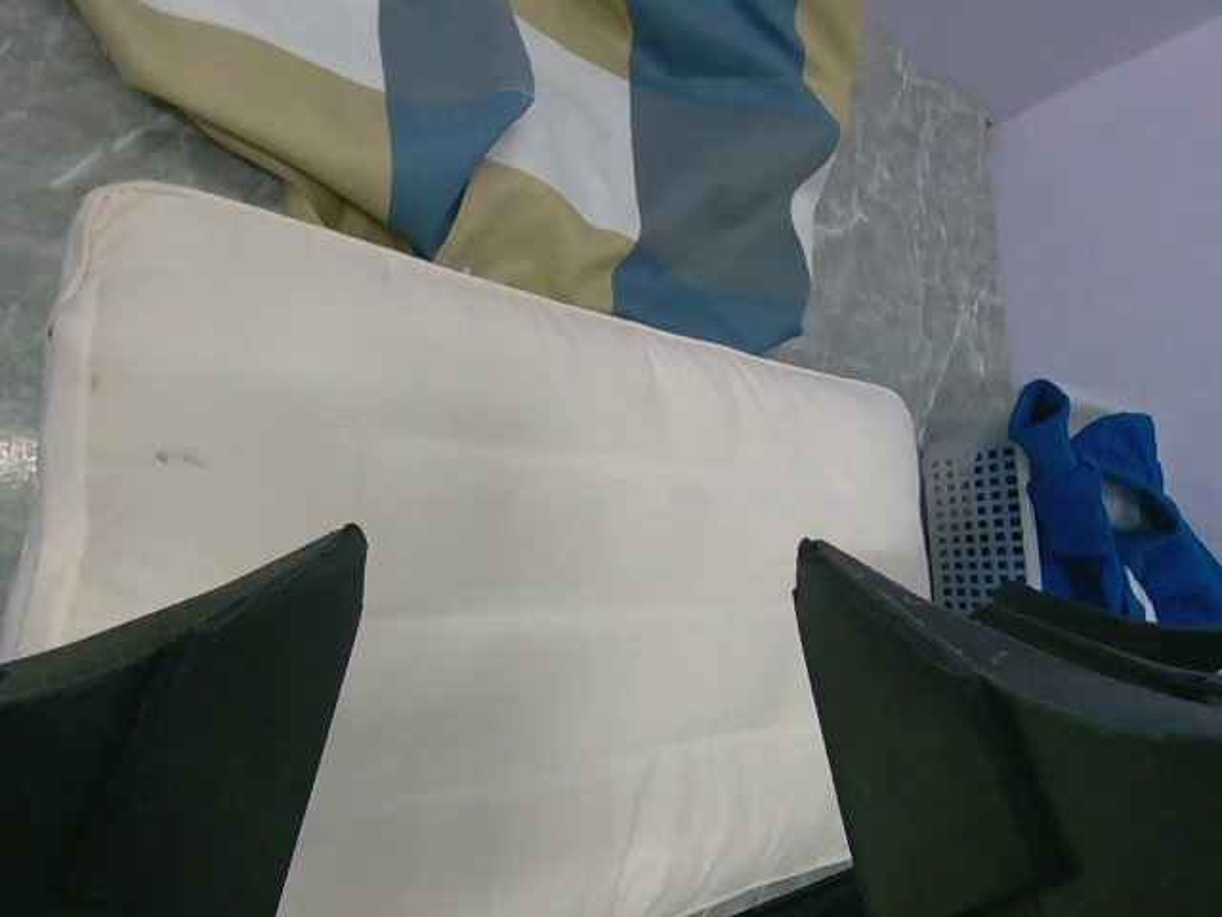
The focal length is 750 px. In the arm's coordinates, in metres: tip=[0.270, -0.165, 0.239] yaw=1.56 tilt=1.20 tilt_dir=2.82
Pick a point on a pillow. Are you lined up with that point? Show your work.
Pillow: pixel (575, 730)
Spot straight below the gripper: (334, 578)
Offset right in the image ≈ 0.103 m
Offset up in the image ≈ -0.058 m
Image right, in the arm's axes = (cos(yaw), sin(yaw)) = (cos(1.56), sin(1.56)) = (0.011, 1.000)
Image up, in the arm's axes = (-sin(yaw), cos(yaw)) = (-1.000, 0.011)
Move = offset right × image right + offset up × image up = 0.103 × (0.011, 1.000) + (-0.058) × (-1.000, 0.011) = (0.059, 0.102) m
Target = tip + move = (0.270, -0.165) + (0.059, 0.102) = (0.329, -0.063) m
Distance to move = √(0.059² + 0.102²) = 0.118 m
Lined up (within 0.02 m)? 0.118 ≥ 0.02, so no
